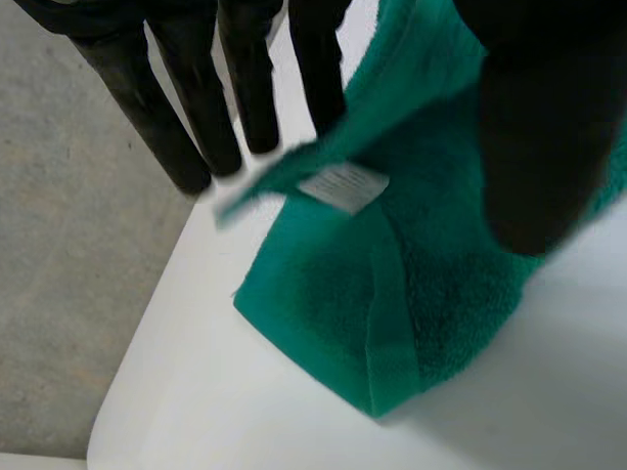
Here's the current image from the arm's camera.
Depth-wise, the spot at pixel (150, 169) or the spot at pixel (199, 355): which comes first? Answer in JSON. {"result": "spot at pixel (199, 355)"}
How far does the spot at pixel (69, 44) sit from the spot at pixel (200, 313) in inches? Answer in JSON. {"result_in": 13.0}
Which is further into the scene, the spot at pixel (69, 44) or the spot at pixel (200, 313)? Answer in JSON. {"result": "spot at pixel (69, 44)"}
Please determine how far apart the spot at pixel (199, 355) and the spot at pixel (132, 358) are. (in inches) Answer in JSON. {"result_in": 7.2}
